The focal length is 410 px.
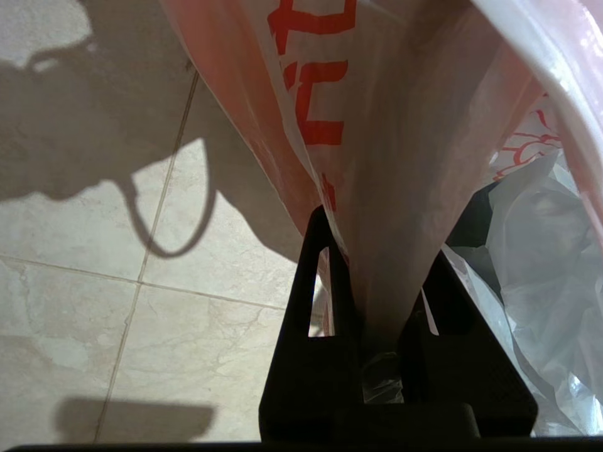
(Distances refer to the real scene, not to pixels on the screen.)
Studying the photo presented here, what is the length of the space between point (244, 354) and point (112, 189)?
0.21 meters

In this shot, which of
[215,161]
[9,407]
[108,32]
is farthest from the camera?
[9,407]

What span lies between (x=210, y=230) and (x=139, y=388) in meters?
0.19

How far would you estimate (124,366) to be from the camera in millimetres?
407

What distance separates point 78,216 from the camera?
34.1cm

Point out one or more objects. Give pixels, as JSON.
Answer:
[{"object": "black bin", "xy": [472, 219]}]

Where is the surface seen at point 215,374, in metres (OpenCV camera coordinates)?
(-0.090, 0.156, 0.433)

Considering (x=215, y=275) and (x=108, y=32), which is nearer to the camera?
(x=108, y=32)

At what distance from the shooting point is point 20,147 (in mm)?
313

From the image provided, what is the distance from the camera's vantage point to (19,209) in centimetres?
32.9

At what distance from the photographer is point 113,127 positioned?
12.59 inches

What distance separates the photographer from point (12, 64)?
29.1cm

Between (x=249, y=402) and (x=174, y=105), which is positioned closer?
(x=174, y=105)

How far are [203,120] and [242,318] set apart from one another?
0.20m

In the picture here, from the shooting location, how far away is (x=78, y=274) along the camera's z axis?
0.36 metres

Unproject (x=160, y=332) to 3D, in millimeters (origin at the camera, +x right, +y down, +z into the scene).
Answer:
(-135, 102, 399)

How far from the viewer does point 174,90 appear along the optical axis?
1.042 ft

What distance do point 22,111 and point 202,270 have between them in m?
0.18
